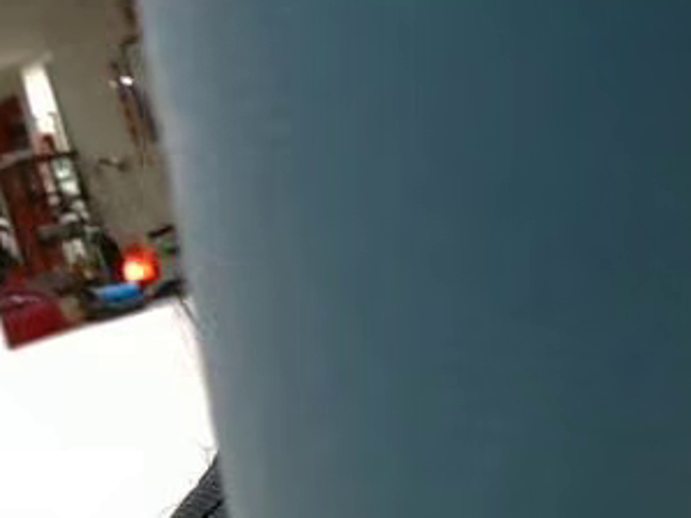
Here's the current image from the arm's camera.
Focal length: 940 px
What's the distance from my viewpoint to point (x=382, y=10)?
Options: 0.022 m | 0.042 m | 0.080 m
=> 0.042 m
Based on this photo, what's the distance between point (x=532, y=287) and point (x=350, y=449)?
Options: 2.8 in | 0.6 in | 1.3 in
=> 0.6 in
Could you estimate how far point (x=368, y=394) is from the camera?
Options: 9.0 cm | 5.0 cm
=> 5.0 cm
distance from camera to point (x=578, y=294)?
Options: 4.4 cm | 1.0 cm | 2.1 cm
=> 4.4 cm
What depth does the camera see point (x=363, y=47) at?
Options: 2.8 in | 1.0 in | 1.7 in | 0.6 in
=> 1.7 in
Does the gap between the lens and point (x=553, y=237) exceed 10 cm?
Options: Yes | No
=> No
